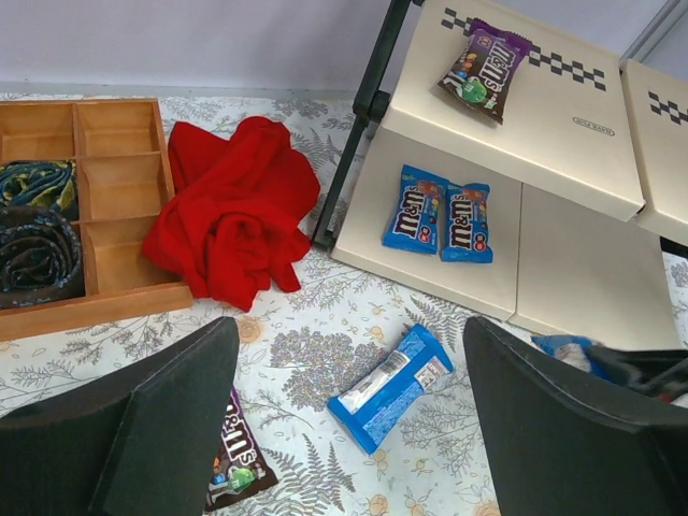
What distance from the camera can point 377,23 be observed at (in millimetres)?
649

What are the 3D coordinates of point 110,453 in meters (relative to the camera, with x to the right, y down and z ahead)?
(-0.036, 0.030, 0.072)

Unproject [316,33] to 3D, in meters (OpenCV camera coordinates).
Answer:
(-0.037, -0.311, 0.643)

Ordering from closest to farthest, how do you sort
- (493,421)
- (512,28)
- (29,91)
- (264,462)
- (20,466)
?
(20,466)
(493,421)
(264,462)
(512,28)
(29,91)

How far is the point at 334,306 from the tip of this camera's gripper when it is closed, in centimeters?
37.5

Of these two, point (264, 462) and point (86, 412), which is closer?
point (86, 412)

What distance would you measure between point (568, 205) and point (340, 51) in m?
0.403

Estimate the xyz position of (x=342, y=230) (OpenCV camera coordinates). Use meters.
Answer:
(-0.001, -0.032, 0.546)

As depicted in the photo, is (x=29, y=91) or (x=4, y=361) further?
(x=29, y=91)

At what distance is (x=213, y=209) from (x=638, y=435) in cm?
40.4

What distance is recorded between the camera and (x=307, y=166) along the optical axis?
59.0 cm

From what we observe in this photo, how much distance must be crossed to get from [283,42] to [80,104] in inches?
10.69

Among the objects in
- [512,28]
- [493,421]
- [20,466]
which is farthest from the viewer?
[512,28]

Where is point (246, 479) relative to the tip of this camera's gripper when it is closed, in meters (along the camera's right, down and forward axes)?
(-0.086, 0.170, 0.247)

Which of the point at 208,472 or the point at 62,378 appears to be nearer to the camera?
the point at 208,472

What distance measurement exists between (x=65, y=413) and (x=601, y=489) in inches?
3.20

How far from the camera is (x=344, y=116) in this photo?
697mm

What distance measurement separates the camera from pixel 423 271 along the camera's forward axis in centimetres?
54.2

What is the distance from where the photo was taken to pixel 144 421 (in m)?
0.083

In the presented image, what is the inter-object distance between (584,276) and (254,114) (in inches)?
19.77

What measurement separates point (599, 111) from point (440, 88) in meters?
0.172

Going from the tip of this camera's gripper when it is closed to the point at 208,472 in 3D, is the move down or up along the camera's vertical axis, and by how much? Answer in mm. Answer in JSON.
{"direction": "down", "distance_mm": 35}

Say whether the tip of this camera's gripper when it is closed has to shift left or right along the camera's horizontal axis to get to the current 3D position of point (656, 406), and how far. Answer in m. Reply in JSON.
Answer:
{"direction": "right", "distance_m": 0.048}

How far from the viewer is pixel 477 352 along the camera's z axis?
5.16 inches

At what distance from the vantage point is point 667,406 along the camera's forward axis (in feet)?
0.240

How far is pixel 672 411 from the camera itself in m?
0.070

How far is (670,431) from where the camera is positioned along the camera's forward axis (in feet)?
0.168
